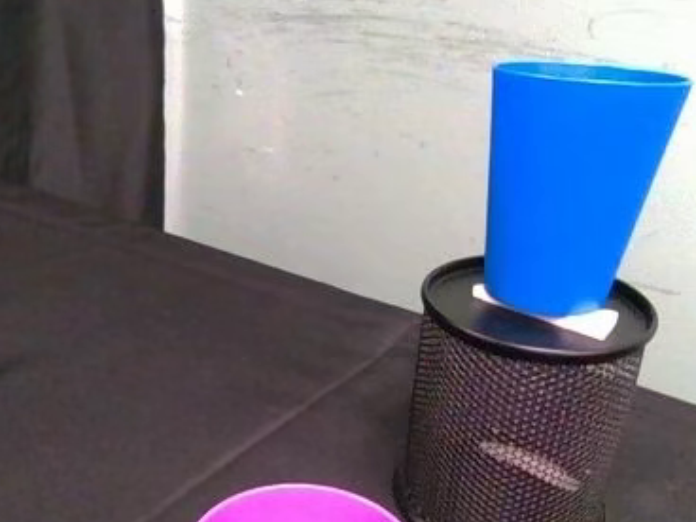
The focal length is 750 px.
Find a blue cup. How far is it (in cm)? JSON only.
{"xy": [579, 133], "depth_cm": 23.1}
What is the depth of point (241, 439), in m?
0.36
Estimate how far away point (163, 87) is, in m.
0.92
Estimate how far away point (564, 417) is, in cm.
25.4
